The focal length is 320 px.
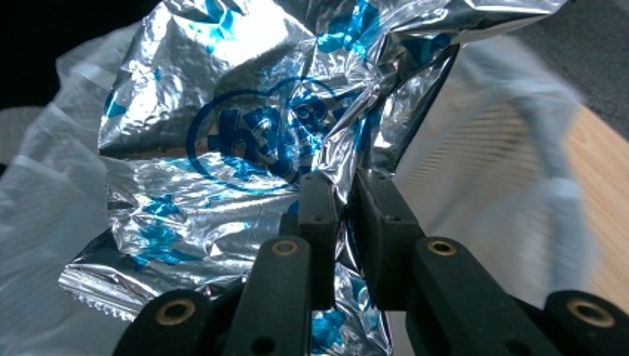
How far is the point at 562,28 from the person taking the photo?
1.290 m

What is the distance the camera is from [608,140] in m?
0.402

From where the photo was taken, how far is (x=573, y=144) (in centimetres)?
40.5

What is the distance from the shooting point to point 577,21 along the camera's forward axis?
1295mm

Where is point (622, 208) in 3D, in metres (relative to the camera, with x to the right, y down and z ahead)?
(0.352, 0.034, 0.364)

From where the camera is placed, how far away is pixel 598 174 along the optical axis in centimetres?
38.5

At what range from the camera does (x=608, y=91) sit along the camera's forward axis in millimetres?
1140

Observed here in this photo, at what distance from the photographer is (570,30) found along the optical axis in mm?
1283

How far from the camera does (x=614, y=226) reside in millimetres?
357

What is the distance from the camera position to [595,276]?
0.337m
